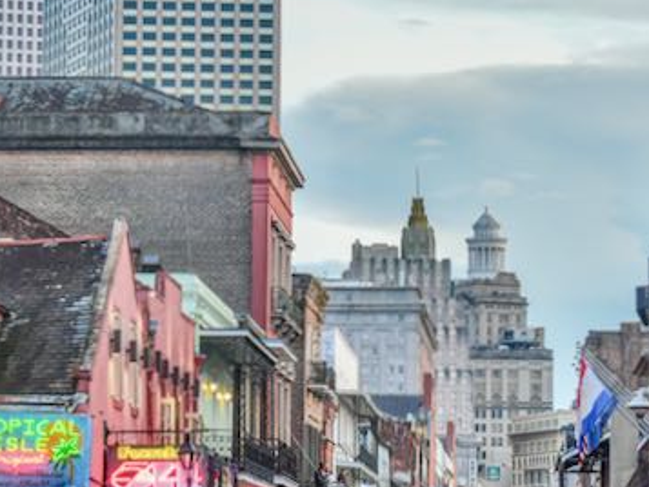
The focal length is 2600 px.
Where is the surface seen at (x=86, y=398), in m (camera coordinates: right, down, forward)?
(-4.12, 2.70, 45.28)

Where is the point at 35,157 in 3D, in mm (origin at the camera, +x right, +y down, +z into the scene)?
(-7552, -2258, 68422)

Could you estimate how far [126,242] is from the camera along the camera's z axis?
1973 inches

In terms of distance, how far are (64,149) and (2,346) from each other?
21747 mm

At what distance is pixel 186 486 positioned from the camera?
144 feet

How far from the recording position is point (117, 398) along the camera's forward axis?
161 ft

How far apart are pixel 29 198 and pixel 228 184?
547 cm

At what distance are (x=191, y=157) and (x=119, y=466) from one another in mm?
26047

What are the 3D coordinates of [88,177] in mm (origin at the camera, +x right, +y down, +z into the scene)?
(-6226, -1749, 68915)

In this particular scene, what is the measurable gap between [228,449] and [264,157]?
9.37 metres

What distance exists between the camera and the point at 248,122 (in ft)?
230

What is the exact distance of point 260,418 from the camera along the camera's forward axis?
71.7 m

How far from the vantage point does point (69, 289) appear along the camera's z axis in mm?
48516

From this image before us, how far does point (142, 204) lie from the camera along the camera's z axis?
69592 mm

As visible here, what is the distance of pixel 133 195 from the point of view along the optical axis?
6942 cm

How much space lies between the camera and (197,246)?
70.4 metres

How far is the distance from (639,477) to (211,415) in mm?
14608

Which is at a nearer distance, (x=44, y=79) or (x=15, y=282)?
(x=15, y=282)

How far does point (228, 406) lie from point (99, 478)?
21.2 m

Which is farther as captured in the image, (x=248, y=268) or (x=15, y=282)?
(x=248, y=268)
